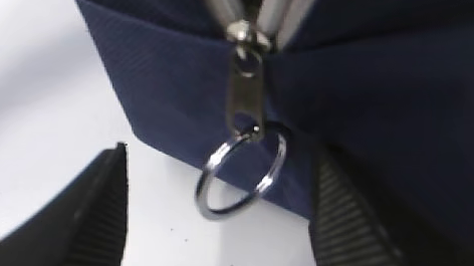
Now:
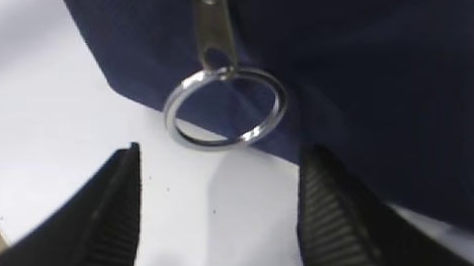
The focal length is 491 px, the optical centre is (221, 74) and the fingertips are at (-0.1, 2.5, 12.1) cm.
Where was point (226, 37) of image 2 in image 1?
[258, 105]
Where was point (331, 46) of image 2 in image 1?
[357, 116]
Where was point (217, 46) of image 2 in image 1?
[247, 112]
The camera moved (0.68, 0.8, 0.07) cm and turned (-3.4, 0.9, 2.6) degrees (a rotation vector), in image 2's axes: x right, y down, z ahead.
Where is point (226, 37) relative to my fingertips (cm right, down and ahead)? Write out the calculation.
Same point in image 1: (258, 105)
Lens distortion: small
With the camera's turn undone = (258, 105) rotated by (3.4, -0.9, -2.6) degrees = (251, 74)
Disparity in y = 74 - 37 = 37 px
Pixels from centre = 74 - 74 = 0 px
Depth = (focal length * move down - pixels from centre * move ahead) / disparity = (491 * 0.8 - 0 * 0.07) / 37 = (392.8 - 0) / 37 = 392.8 / 37 = 10.6 cm
Right of the camera = (x - centre x) * depth / focal length = (226 - 221) * 10.6 / 491 = 0.1 cm
Down from the camera = (y - centre y) * depth / focal length = (37 - 74) * 10.6 / 491 = -0.8 cm
Offset = (right, down, depth) - fingertips = (0.1, -0.8, 10.6) - (-0.1, 2.5, 12.1) = (0.2, -3.3, -1.5) cm
If I closed now, would that point be between the fingertips? no
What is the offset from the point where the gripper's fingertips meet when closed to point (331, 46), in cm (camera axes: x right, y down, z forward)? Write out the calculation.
Same point in image 1: (357, 116)
Lens distortion: small
With the camera's turn undone = (357, 116) rotated by (3.4, -0.9, -2.6) degrees = (349, 81)
Disparity in y = 81 - 46 = 35 px
Pixels from centre = 81 - 74 = 7 px
Depth = (focal length * move down - pixels from centre * move ahead) / disparity = (491 * 0.8 - 7 * 0.07) / 35 = (392.8 - 0.49) / 35 = 392.31 / 35 = 11.2 cm
Right of the camera = (x - centre x) * depth / focal length = (331 - 221) * 11.2 / 491 = 2.5 cm
Down from the camera = (y - centre y) * depth / focal length = (46 - 74) * 11.2 / 491 = -0.6 cm
Offset = (right, down, depth) - fingertips = (2.5, -0.6, 11.2) - (-0.1, 2.5, 12.1) = (2.6, -3.1, -0.9) cm
If I closed now, would that point be between the fingertips? no
